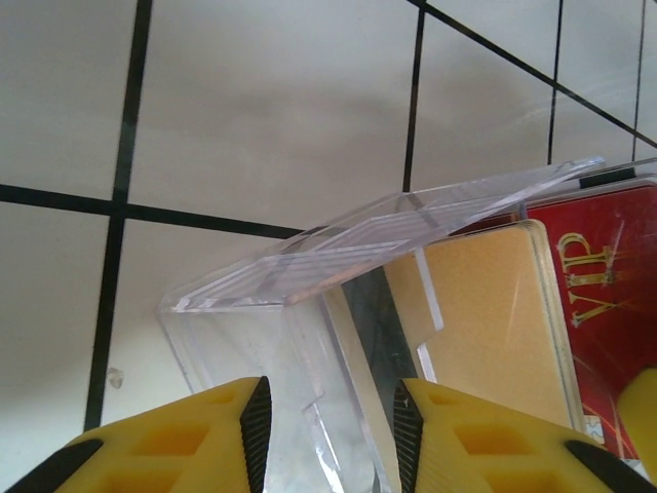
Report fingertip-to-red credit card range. It's 8.5 cm.
